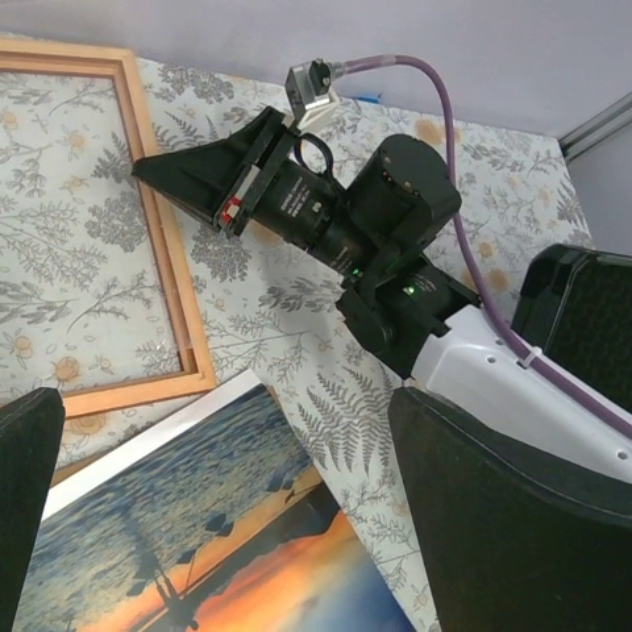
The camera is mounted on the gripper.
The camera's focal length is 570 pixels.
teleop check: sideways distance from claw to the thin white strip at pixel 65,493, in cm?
12.0 cm to the left
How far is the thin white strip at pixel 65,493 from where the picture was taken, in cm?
40.0 cm
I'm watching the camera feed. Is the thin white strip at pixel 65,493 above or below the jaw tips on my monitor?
below
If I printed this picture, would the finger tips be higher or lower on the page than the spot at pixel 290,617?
higher
